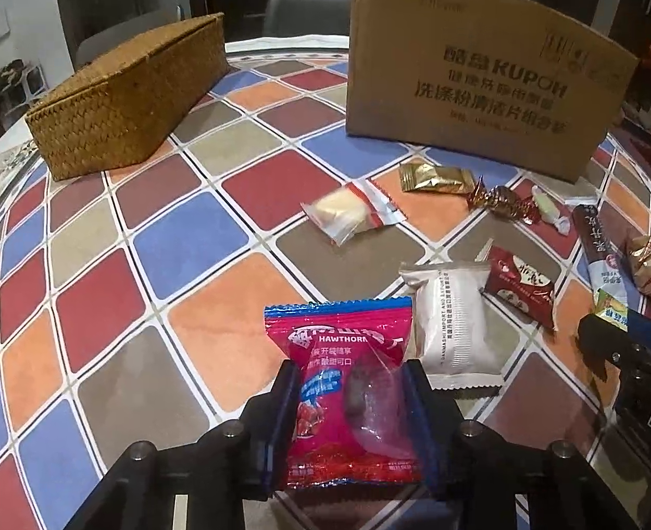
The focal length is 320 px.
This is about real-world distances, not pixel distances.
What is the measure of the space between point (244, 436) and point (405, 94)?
0.791 feet

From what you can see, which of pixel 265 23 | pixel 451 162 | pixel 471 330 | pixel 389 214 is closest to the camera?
pixel 471 330

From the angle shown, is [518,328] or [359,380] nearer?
[359,380]

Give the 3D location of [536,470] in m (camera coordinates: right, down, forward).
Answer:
(0.051, 0.050, 0.053)

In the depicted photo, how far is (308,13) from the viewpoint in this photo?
0.77m

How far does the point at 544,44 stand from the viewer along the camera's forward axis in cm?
14.7

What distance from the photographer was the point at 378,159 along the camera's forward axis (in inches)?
9.51

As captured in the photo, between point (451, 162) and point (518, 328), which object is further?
point (451, 162)

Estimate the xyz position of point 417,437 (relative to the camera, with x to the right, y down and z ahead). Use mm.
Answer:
(25, 48, 78)

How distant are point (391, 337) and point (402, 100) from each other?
0.635ft

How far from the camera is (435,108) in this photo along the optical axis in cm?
22.1

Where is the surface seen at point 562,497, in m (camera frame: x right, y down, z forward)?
(0.049, 0.049, 0.040)

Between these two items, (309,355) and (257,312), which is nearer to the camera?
(309,355)

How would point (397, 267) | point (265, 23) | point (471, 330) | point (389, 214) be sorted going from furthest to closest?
point (265, 23) → point (389, 214) → point (397, 267) → point (471, 330)

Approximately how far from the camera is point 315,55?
16.83 inches

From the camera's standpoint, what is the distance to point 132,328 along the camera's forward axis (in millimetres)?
157

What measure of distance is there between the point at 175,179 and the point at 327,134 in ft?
0.44

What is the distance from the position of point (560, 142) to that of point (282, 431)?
0.29 m

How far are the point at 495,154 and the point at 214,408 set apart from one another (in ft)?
0.93

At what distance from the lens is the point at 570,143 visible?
8.11 inches

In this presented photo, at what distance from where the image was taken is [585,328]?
0.13m

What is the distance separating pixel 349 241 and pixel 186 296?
0.329 feet

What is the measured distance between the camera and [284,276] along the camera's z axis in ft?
0.58
